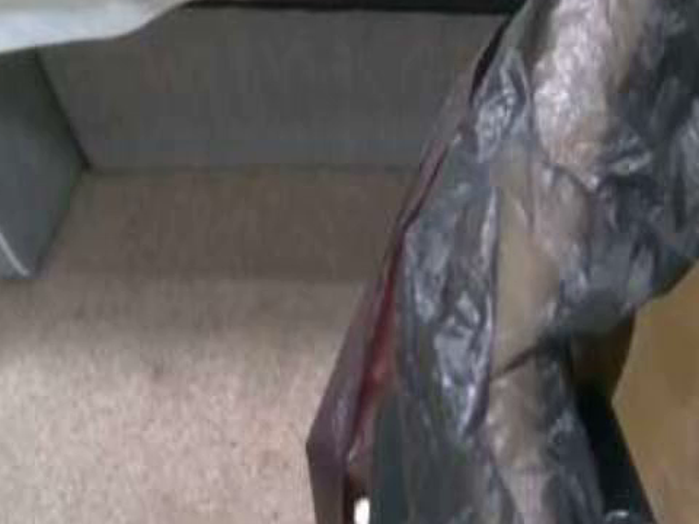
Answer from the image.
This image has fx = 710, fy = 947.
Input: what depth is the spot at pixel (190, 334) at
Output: It's 599 millimeters away.
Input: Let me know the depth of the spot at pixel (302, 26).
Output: Its depth is about 580 millimeters.
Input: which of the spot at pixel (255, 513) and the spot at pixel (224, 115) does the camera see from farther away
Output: The farther one is the spot at pixel (224, 115).
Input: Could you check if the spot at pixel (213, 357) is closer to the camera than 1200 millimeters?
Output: Yes
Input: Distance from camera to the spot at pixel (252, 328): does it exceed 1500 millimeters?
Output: No
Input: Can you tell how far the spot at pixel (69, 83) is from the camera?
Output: Roughly 644 millimeters.
